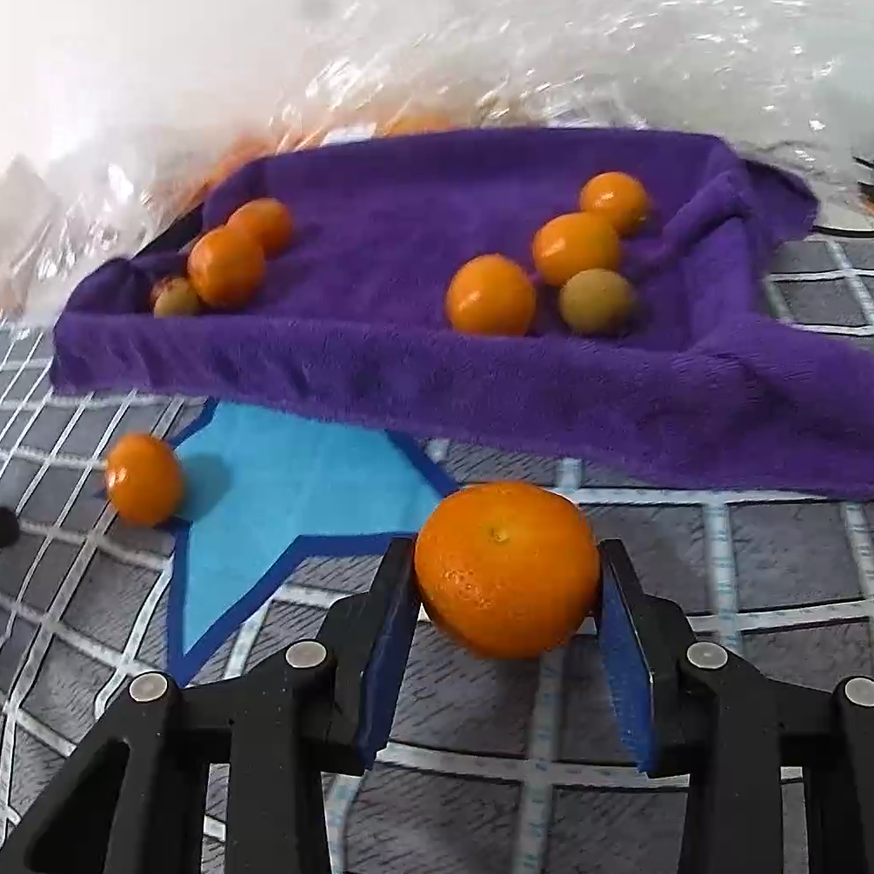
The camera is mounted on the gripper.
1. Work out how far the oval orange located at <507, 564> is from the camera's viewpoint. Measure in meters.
0.097 meters.
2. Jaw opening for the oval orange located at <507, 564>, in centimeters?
3.6 centimeters.
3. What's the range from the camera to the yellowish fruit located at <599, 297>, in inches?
7.2 inches.
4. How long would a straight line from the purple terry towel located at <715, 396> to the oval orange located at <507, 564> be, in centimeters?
7.2 centimeters.
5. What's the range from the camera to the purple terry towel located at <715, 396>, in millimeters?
131 millimeters.
